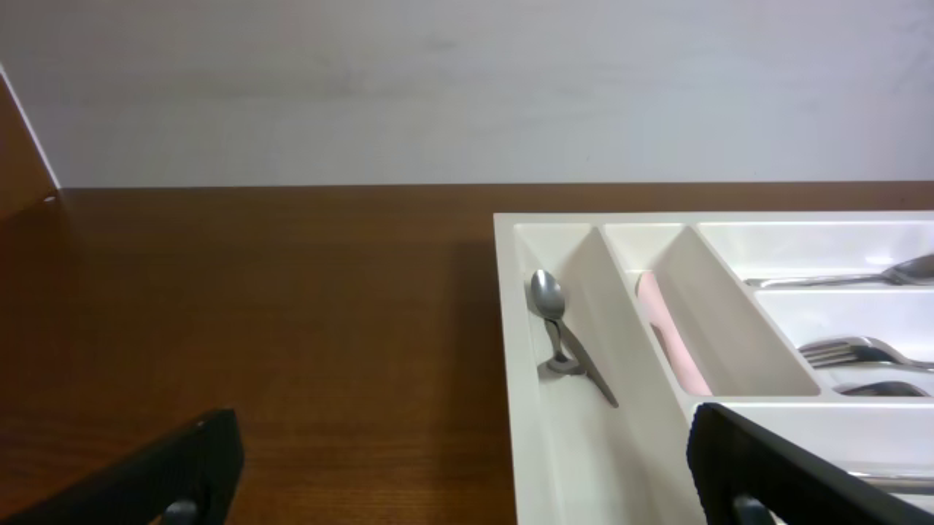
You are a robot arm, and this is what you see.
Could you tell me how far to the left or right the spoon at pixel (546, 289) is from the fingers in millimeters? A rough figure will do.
right by 63mm
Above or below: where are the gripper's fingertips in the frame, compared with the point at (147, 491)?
above
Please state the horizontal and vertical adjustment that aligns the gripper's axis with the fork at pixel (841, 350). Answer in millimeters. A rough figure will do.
right by 261mm and down by 127mm
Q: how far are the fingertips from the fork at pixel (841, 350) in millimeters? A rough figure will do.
about 352mm
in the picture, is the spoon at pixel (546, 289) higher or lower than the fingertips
higher
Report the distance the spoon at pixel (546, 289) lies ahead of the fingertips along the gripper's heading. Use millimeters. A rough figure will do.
about 268mm
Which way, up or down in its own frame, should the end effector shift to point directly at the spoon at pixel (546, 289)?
down
